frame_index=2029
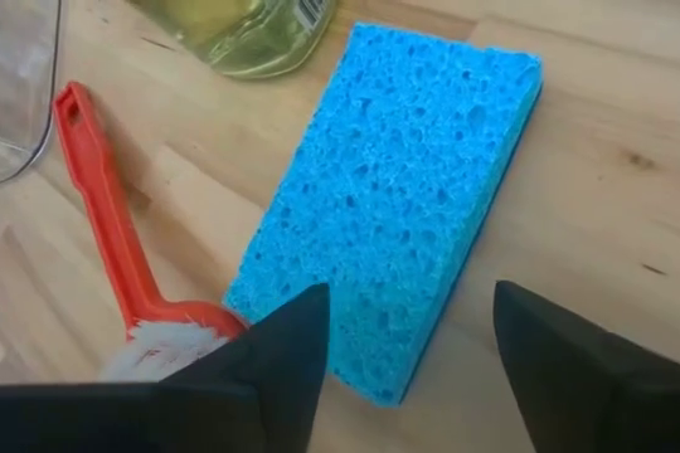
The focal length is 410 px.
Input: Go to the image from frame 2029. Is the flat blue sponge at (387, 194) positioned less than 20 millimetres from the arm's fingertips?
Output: no
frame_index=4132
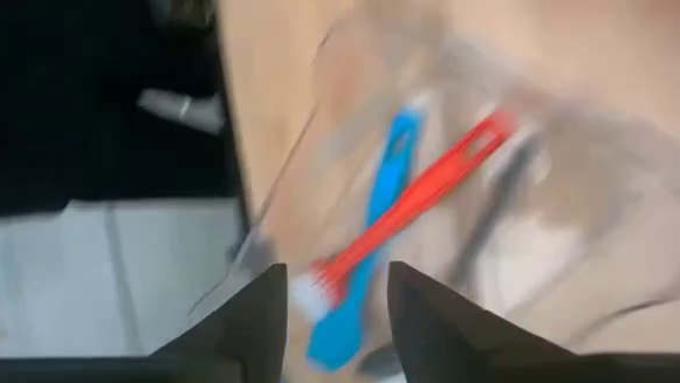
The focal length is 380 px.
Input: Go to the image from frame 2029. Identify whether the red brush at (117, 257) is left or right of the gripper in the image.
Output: left
